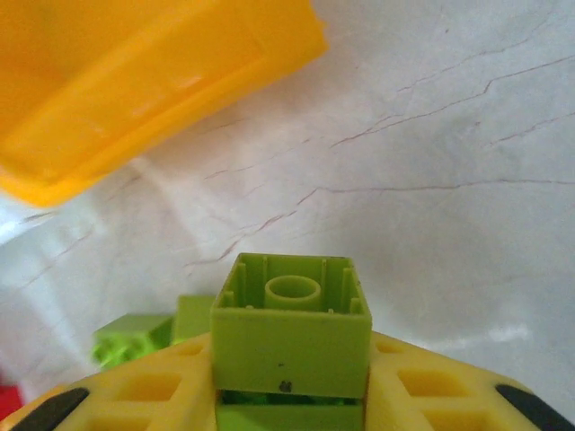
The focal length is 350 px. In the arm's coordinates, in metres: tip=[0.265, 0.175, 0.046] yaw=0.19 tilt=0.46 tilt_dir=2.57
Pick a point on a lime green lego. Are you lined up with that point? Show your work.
Lime green lego: pixel (289, 335)
Going straight down, the gripper lands at: (288, 349)
Error right in the picture ≈ 0.008 m
Error up in the picture ≈ 0.017 m
Picture right, in the arm's axes = (cos(yaw), sin(yaw)) = (cos(0.19), sin(0.19)) = (0.982, 0.189)
Picture up, in the arm's axes = (-sin(yaw), cos(yaw)) = (-0.189, 0.982)
Move = error right × picture right + error up × picture up = 0.008 × (0.982, 0.189) + 0.017 × (-0.189, 0.982) = (0.005, 0.018) m
Target = tip + move = (0.265, 0.175) + (0.005, 0.018) = (0.270, 0.193) m
Length of the move = √(0.005² + 0.018²) = 0.019 m
Lined up (within 0.02 m)? 0.019 < 0.02, so yes
